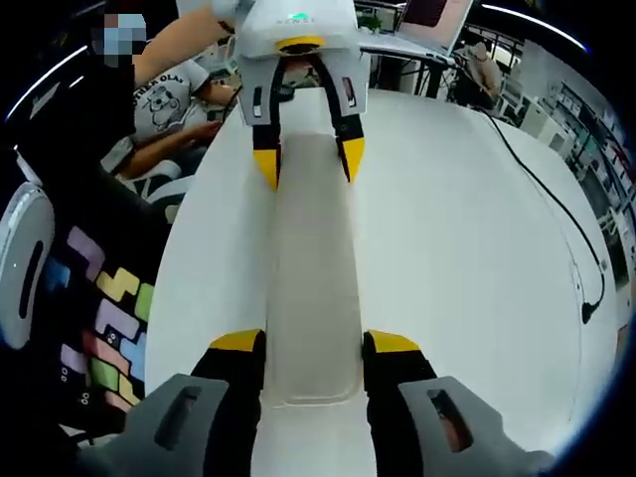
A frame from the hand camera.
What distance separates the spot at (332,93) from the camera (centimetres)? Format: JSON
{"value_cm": 14.2}
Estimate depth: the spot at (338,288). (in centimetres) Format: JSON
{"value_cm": 11.8}
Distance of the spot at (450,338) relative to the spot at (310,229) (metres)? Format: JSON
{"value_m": 0.139}
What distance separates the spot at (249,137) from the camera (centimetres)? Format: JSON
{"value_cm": 26.4}
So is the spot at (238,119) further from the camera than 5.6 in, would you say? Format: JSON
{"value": true}
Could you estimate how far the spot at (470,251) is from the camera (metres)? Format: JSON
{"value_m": 0.163}
